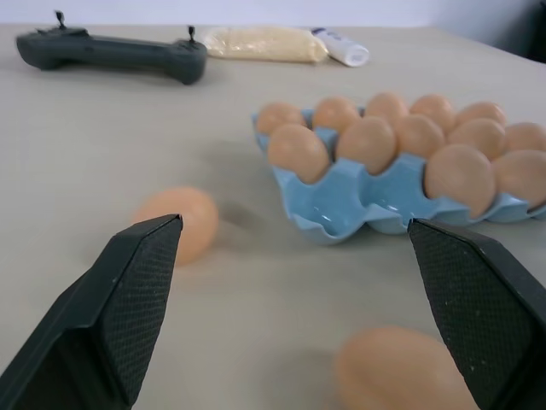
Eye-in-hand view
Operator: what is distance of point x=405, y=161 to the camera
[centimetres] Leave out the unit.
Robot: 22.1
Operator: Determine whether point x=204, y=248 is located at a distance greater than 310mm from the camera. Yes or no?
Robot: no
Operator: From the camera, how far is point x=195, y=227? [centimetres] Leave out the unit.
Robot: 16.4
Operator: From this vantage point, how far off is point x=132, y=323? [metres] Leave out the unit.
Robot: 0.067
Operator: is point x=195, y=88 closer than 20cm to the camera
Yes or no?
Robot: no
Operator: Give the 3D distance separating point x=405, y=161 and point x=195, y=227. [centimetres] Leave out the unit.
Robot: 14.3
